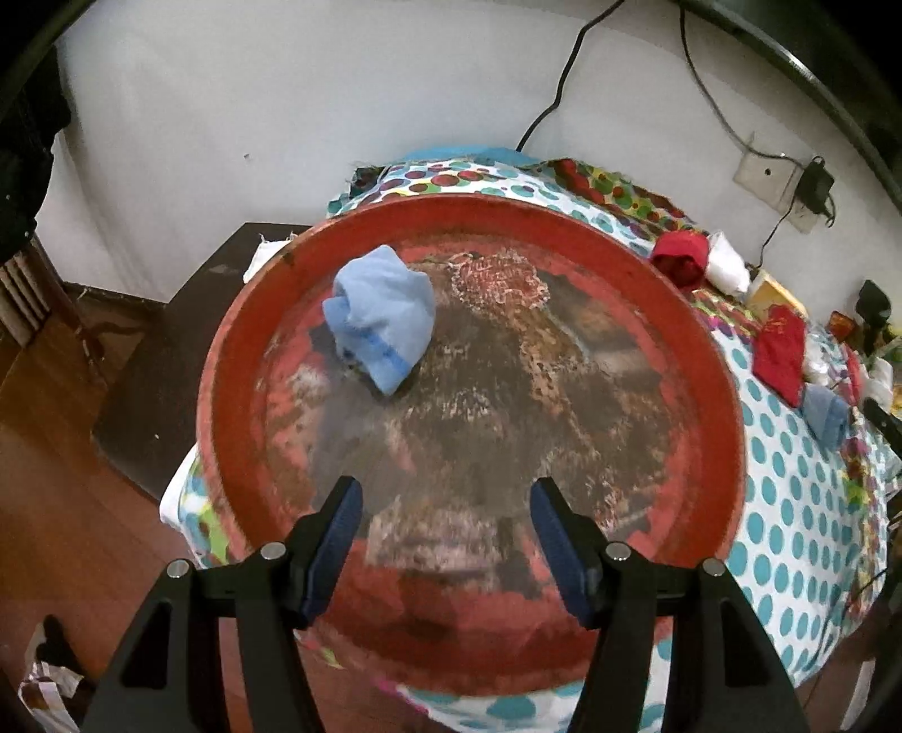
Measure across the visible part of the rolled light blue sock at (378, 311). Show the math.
True size: about 6.3 cm
Opposite edges: (336, 276), (425, 352)
Apparent size = sqrt((425 - 336)^2 + (352 - 276)^2) = 117 px
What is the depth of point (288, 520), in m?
0.147
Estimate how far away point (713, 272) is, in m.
0.278
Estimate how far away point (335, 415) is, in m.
0.182
